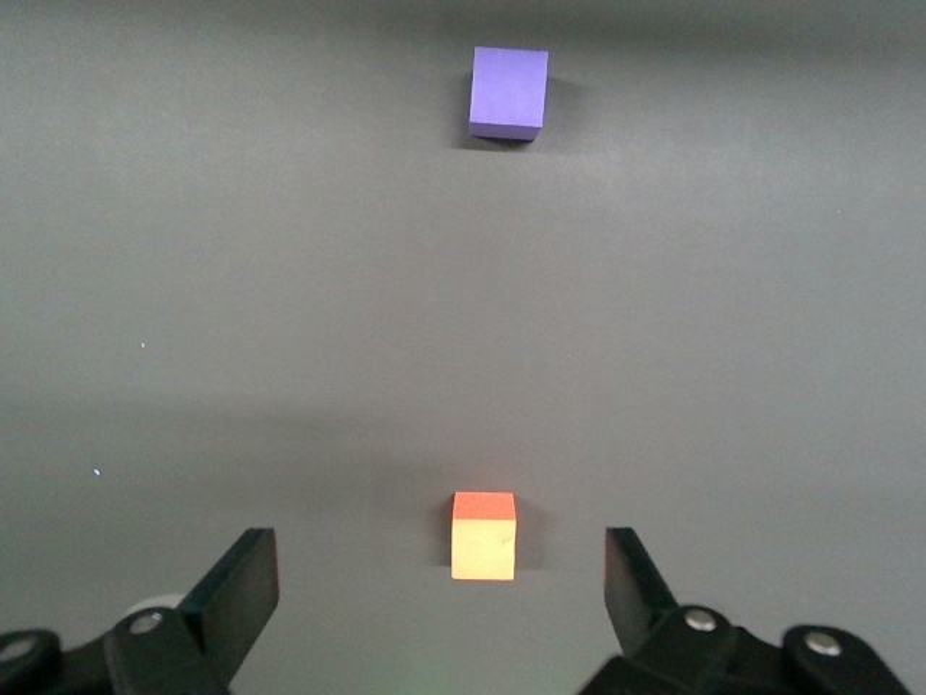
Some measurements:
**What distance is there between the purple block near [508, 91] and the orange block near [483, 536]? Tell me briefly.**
Just about 397 mm.

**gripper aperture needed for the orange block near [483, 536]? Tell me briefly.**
Probably around 62 mm.

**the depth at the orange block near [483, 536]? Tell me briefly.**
The depth is 530 mm.

